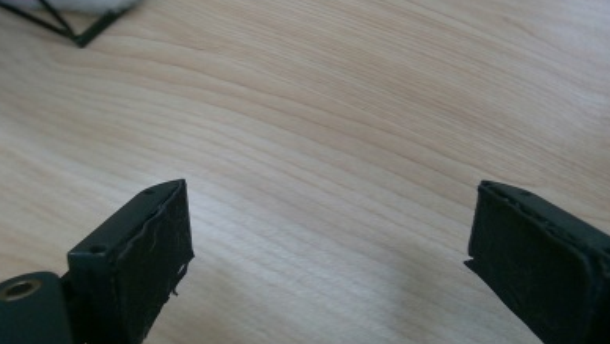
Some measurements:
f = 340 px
depth at the surface at (62, 126) (mm)	149
the surface at (373, 299)-the surface at (123, 289) closer to camera	surface at (123, 289)
the surface at (164, 236) depth value (mm)	78
the surface at (101, 236) range from camera (mm)	64
camera range to the surface at (76, 115) (mm)	152
sensor-to-surface at (395, 297) distance (mm)	120
the surface at (373, 299) to the surface at (62, 126) dist (mm)	150
